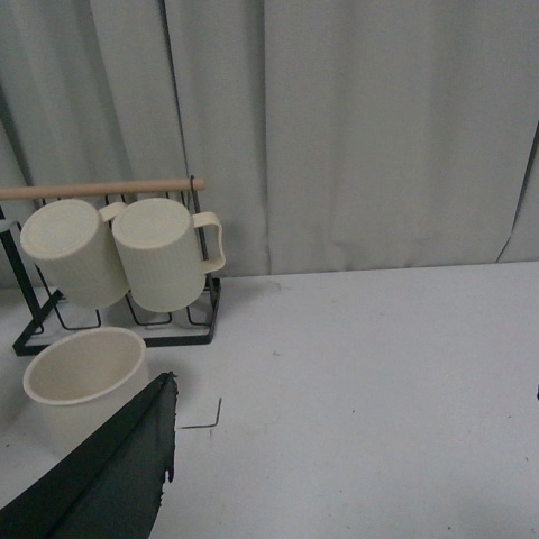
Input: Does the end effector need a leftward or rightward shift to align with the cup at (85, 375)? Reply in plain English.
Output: The lateral correction needed for the cup at (85, 375) is to the left.
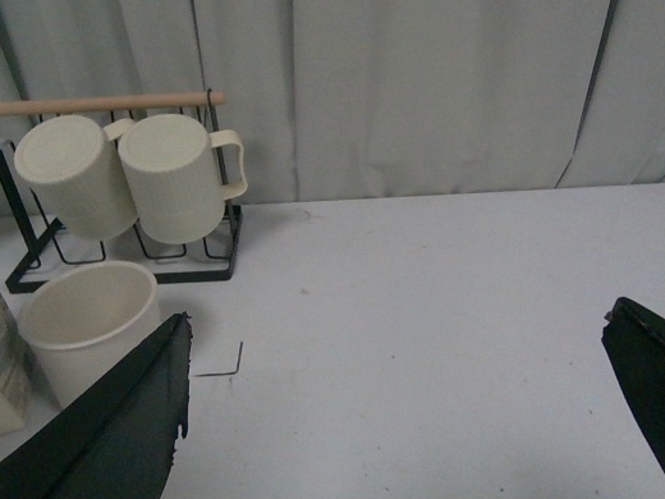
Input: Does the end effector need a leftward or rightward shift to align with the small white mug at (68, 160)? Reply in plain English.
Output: The lateral correction needed for the small white mug at (68, 160) is to the left.
